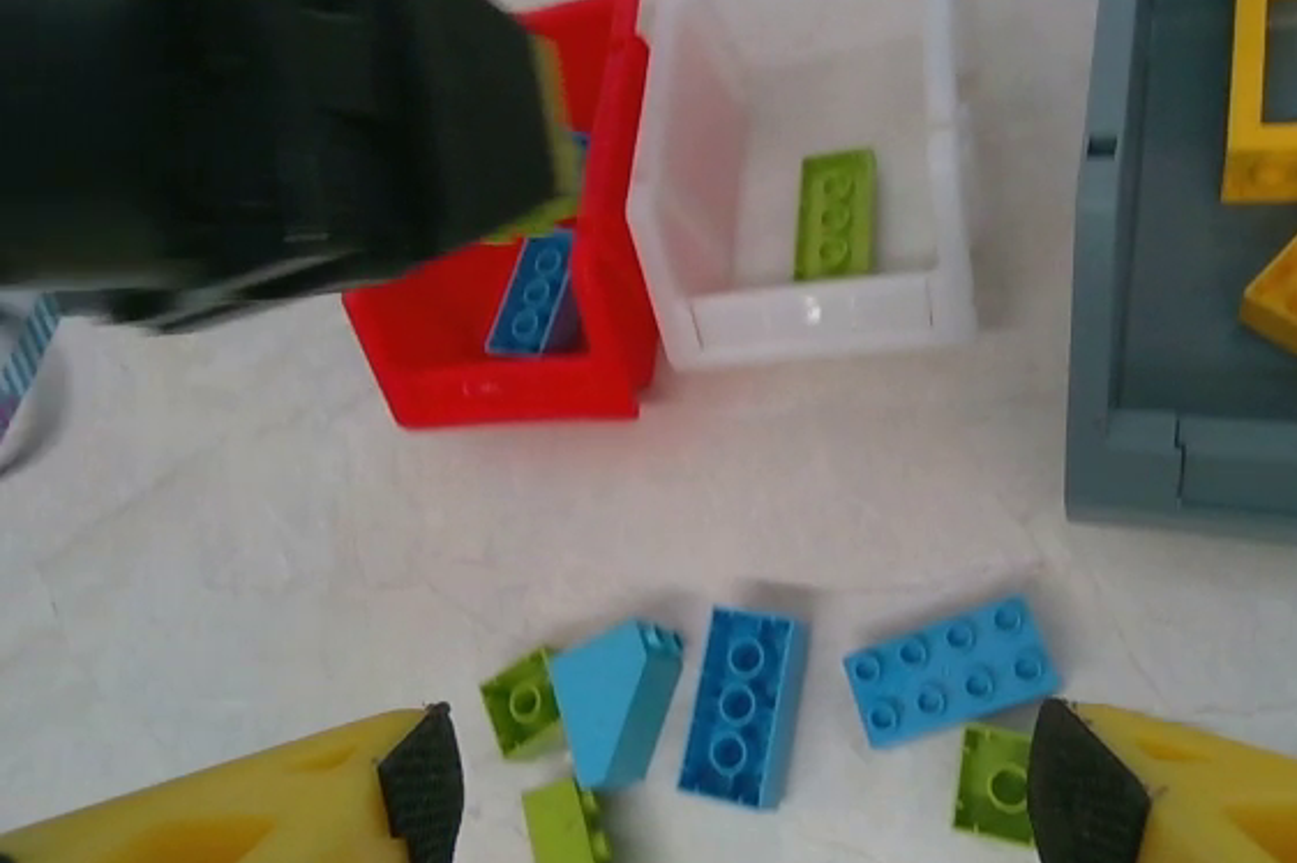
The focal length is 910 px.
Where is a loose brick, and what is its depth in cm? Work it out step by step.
Pixel: (739, 702)
Edge pixels: (728, 802), (764, 611)
Size in the image = sqrt((764 - 728)^2 + (802 - 611)^2) = 194 px
Physical size: about 6.4 cm
Distance = focal length * physical size / size in the image = 910 * 6.4 / 194 = 30.0 cm
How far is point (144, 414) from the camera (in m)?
0.52
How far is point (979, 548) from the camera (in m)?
0.32
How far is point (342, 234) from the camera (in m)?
0.15
